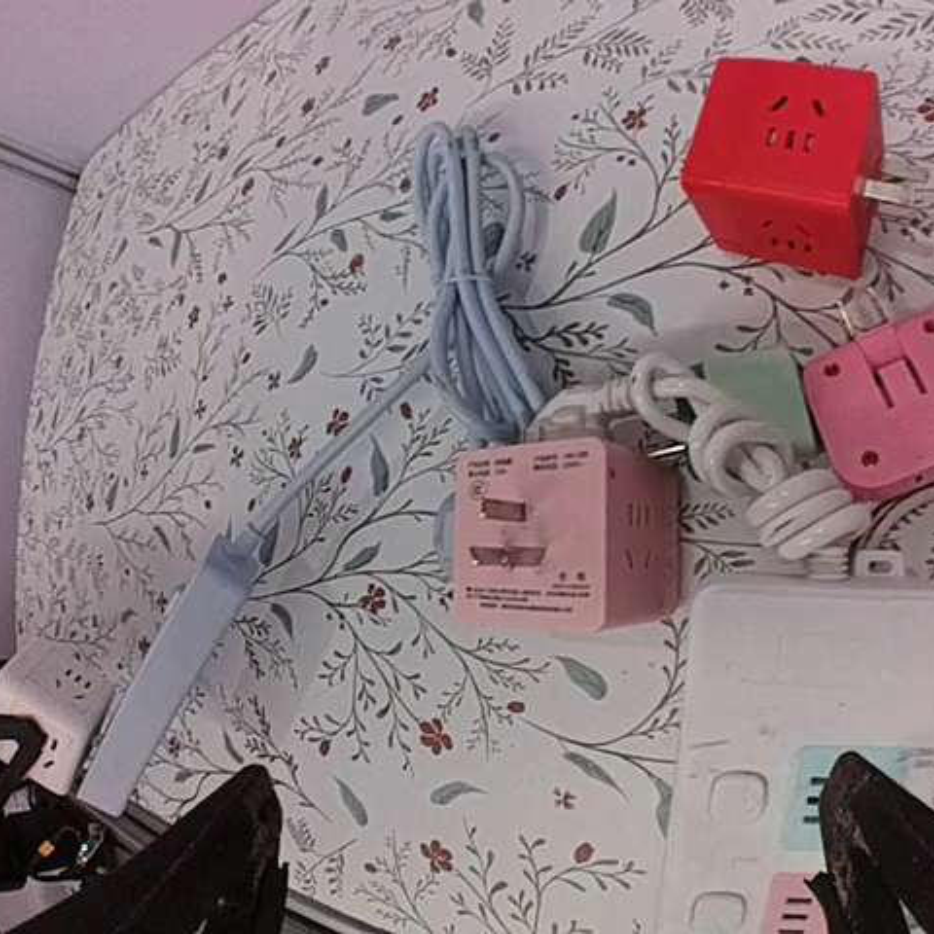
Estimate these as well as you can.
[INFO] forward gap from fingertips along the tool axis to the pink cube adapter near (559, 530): 12 centimeters
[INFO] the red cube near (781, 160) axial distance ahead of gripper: 15 centimeters
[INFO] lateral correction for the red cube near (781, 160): Right
